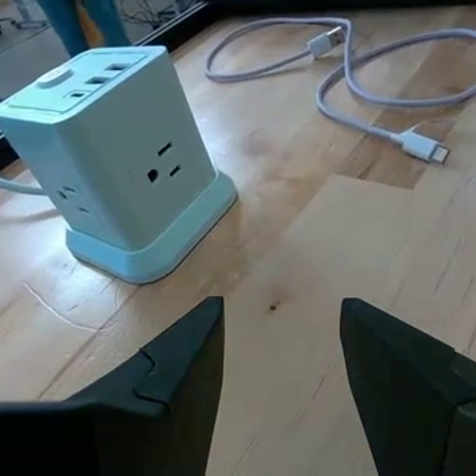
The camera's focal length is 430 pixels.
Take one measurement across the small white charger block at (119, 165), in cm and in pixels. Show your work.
Physical size: about 8.3 cm
Edge pixels: (54, 204), (194, 122)
Size in the image = sqrt((194 - 54)^2 + (204 - 122)^2) = 162 px
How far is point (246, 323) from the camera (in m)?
0.177
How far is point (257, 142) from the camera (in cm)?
28.0
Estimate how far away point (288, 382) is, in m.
0.153
